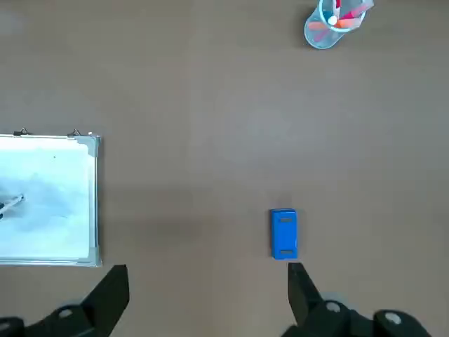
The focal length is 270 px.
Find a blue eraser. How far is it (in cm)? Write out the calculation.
Location: (284, 219)
Endpoints: (283, 208), (285, 258)
Apparent span = √((285 − 283)² + (258 − 208)²) = 50 px
Physical span ≈ 11.2 cm
Distance from the camera = focal length × physical span / apparent span = 270 × 11.2 / 50 = 60.5 cm
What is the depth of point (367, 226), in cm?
63.0
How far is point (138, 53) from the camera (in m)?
0.60
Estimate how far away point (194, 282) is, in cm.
63.3
